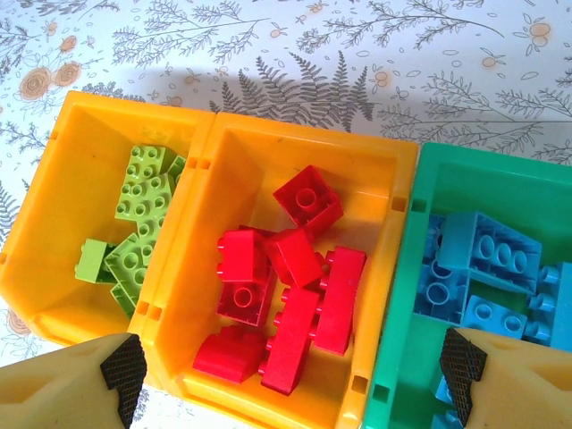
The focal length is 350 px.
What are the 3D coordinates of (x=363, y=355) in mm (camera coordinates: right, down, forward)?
(35, 66, 163)

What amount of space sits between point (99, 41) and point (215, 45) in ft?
0.451

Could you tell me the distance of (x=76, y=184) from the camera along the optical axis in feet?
0.852

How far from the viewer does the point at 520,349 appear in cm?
7.6

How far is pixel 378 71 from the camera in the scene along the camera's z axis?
0.281 meters

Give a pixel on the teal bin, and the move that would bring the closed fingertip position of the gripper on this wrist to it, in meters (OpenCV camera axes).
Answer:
(465, 170), offset (0.087, -0.058, 0.080)

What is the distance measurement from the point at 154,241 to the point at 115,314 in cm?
7.4

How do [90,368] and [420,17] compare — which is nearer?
[90,368]

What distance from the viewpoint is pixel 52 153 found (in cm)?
23.8

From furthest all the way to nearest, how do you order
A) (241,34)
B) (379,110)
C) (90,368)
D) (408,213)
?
(241,34), (379,110), (408,213), (90,368)

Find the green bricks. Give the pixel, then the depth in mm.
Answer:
[93,261], 261 mm

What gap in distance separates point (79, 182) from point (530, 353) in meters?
0.288

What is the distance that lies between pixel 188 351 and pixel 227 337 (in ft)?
0.084

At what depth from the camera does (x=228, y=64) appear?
1.040ft

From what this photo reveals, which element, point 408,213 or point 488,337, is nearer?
point 488,337

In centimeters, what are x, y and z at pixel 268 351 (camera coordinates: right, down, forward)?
(-1.3, 9.2, 23.2)

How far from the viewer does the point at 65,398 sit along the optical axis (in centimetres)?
6.3

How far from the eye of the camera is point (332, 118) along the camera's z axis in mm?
280

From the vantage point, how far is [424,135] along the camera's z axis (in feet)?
0.852
